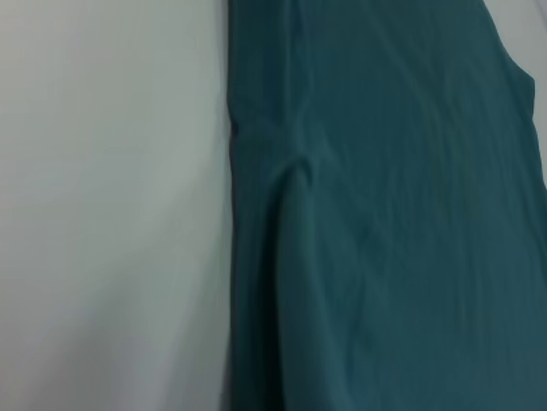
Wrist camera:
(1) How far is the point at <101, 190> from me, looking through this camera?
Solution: 20.5 centimeters
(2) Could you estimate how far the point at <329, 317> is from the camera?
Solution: 29.6 centimeters
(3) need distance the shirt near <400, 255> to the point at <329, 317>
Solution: 9.9 centimeters
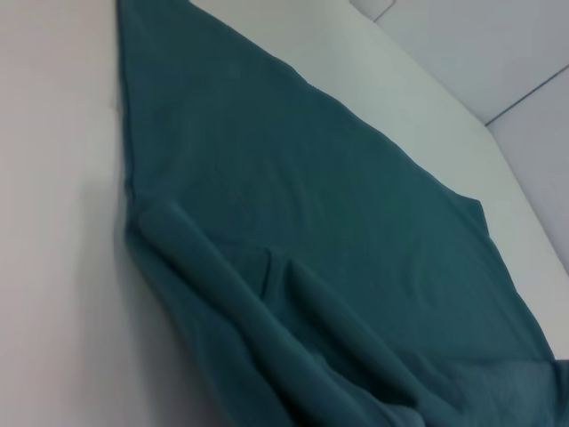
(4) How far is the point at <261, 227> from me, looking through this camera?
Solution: 34.2 centimeters
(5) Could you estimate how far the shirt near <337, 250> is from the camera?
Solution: 39.4 centimeters
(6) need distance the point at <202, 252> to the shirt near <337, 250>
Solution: 14.8 centimeters
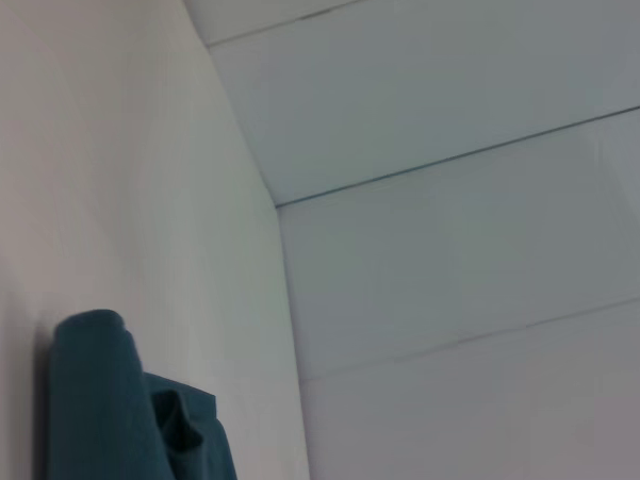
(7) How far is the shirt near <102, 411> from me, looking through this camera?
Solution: 30.8 centimeters
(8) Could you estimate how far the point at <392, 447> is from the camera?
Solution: 96.6 centimeters
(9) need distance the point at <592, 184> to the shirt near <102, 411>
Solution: 101.2 centimeters
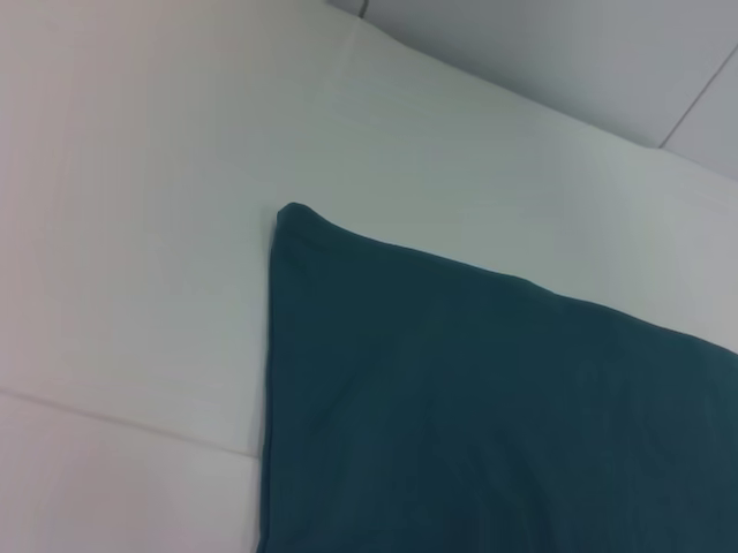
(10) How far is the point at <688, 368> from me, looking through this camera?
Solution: 48.4 centimeters
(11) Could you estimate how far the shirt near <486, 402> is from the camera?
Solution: 37.6 centimeters
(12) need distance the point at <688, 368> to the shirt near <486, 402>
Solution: 19.1 centimeters
